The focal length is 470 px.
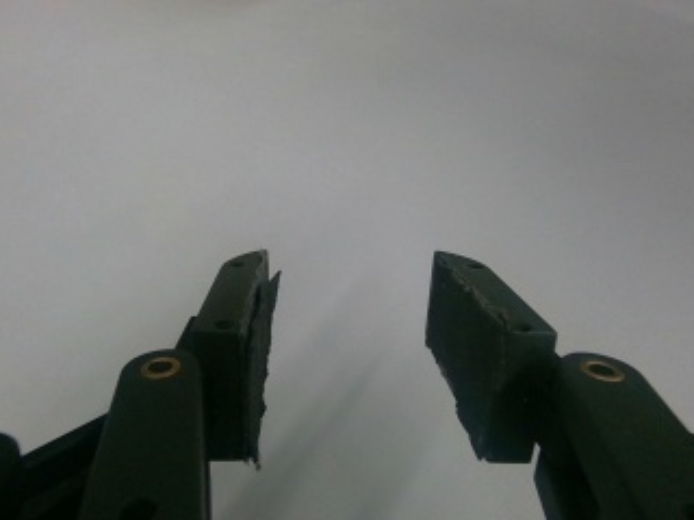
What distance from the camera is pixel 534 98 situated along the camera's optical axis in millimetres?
260

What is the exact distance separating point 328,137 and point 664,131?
0.179 meters

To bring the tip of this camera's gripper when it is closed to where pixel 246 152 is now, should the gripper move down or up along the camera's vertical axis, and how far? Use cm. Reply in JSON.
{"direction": "up", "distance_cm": 5.6}

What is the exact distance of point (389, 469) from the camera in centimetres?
14.4

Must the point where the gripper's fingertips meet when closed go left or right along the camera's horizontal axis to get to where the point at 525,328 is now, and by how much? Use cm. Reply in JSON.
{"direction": "right", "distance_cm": 2.8}

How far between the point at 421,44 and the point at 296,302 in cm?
18.6

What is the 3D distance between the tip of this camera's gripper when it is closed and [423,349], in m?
0.065

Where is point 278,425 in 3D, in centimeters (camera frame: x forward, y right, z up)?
(14.6, -2.2, -5.2)

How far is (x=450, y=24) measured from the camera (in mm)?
292

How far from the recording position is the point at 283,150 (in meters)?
0.213

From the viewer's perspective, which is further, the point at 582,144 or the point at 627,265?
the point at 582,144

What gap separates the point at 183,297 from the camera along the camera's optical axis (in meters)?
0.166

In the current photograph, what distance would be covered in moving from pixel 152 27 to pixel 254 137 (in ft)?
0.347

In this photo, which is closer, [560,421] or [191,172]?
[560,421]

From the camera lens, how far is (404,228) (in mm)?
198

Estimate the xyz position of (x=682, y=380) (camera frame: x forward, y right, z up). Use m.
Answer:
(0.177, 0.119, -0.043)

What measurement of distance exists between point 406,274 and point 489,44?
177 mm

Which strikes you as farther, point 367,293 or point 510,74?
point 510,74

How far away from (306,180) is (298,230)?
0.091 ft

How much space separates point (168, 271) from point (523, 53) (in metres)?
0.240

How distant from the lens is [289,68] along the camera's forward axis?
248 mm

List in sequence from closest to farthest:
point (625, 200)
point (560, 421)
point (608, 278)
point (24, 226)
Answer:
1. point (560, 421)
2. point (24, 226)
3. point (608, 278)
4. point (625, 200)

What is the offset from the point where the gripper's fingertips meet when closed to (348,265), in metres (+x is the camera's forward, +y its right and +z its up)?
(0.069, -0.001, 0.005)

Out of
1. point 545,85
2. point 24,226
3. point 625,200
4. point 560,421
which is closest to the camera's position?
point 560,421

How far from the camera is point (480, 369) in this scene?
0.083m

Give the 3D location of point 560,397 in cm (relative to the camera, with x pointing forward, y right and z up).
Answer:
(6.9, 3.0, -2.0)

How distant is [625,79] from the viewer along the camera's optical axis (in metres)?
0.282
